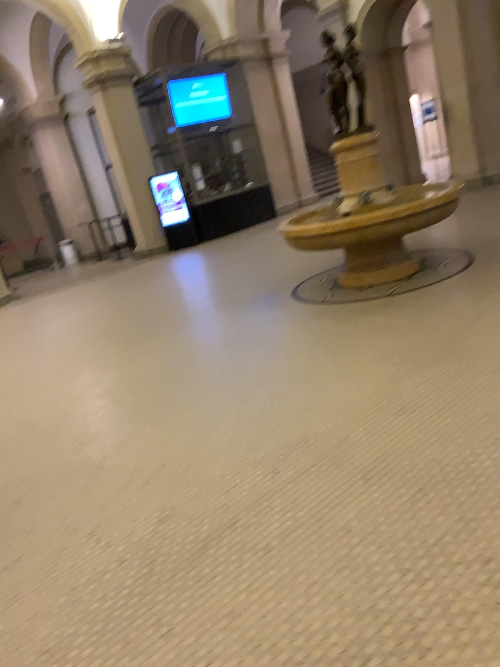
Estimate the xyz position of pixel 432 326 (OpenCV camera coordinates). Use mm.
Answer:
(1433, -4, 4316)

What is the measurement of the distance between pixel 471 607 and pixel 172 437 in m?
2.13

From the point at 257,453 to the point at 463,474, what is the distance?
1091 mm

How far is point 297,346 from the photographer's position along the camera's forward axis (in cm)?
459

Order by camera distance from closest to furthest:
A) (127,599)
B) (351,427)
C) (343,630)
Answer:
(343,630)
(127,599)
(351,427)

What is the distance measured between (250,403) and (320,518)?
141 centimetres

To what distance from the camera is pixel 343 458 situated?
2.78 meters

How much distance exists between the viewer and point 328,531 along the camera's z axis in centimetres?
227

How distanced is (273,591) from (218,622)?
223 mm

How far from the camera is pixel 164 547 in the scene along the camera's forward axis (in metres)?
2.44

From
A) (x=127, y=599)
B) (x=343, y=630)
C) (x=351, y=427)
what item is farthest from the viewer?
(x=351, y=427)

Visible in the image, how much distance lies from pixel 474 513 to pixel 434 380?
4.25 feet

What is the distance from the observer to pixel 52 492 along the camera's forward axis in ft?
10.5

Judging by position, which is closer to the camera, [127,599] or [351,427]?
[127,599]

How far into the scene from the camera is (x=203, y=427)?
3.54 m

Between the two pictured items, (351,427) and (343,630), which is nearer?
(343,630)

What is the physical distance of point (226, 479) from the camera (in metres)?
2.86

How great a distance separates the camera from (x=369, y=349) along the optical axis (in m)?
4.14

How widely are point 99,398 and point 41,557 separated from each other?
2.03 metres

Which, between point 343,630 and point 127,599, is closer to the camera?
point 343,630

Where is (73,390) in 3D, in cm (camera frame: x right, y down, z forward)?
(-156, 57, 491)

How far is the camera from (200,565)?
7.41 feet

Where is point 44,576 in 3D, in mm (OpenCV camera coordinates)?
(-910, 1110, 2461)
